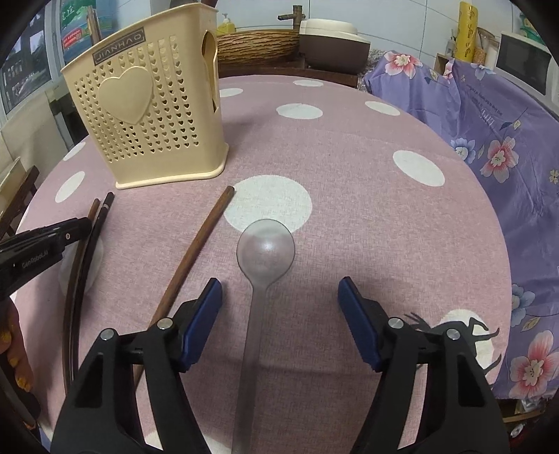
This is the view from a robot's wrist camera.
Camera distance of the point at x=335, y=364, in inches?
3.8 in.
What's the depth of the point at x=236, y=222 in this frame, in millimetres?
157 mm.
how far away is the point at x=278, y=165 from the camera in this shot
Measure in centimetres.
20.2 cm.
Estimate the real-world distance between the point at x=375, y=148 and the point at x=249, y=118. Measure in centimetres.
17.4 cm.
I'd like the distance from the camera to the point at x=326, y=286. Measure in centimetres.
12.5 cm.
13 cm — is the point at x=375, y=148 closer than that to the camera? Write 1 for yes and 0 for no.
0
